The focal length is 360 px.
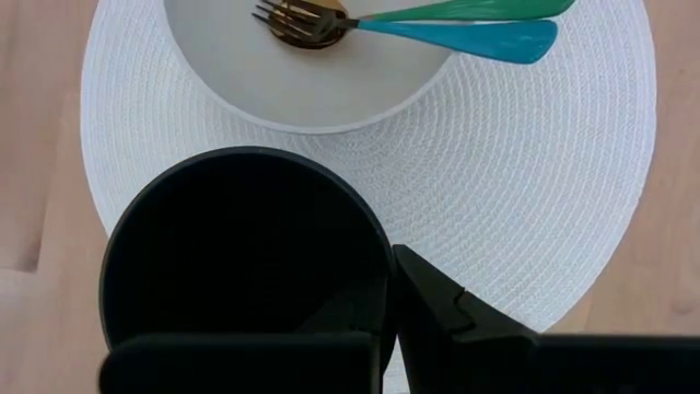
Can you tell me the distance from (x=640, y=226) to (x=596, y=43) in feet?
0.371

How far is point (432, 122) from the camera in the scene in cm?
21.7

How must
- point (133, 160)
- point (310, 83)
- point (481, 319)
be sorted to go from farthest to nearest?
point (133, 160), point (310, 83), point (481, 319)

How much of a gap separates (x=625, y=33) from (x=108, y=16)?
32.3 centimetres

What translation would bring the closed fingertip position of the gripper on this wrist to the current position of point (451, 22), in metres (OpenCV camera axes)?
(0.032, -0.094, 0.040)

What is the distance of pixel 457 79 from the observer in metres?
0.215

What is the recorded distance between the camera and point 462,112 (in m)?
0.215

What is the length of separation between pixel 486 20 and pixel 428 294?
0.118m

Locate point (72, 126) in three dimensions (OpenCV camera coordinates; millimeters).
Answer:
(-187, -49, 234)

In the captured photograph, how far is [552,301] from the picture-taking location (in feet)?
0.698

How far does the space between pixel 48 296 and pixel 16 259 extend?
33 mm

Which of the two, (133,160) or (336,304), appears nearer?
(336,304)

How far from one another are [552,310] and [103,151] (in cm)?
30.3

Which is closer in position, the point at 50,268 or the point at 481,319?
the point at 481,319

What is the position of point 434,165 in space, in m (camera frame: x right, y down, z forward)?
(0.051, -0.020, 0.217)

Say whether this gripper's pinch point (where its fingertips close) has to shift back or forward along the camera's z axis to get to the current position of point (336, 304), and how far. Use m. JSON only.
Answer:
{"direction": "back", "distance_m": 0.042}

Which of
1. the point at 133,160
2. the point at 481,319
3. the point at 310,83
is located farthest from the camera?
the point at 133,160

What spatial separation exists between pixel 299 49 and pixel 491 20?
0.113 m

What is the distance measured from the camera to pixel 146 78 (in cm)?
22.6

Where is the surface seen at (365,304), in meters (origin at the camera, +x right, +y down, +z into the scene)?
(0.003, 0.020, 0.067)

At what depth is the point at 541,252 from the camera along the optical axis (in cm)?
21.3

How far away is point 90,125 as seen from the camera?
23.1 cm

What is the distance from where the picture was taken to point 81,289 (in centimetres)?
23.8

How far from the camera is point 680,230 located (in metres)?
0.210

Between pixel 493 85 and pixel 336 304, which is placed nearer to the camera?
pixel 336 304

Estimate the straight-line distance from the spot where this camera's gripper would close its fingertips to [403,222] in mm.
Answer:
112

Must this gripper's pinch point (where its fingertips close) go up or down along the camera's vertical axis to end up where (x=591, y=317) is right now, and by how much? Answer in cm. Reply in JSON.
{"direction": "down", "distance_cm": 5.5}
